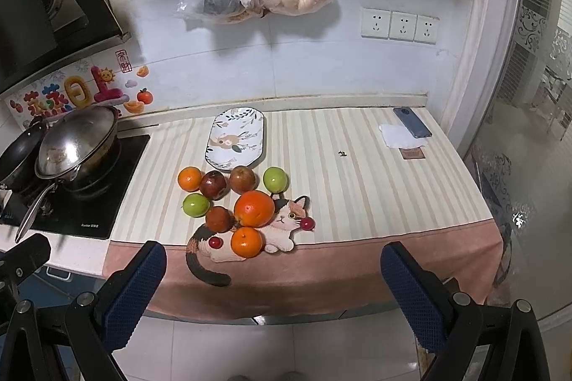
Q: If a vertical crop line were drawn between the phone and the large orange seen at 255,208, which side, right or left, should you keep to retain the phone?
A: right
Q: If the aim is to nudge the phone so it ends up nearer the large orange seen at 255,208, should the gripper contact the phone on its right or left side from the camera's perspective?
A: right
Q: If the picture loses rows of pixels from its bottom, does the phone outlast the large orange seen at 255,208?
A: yes
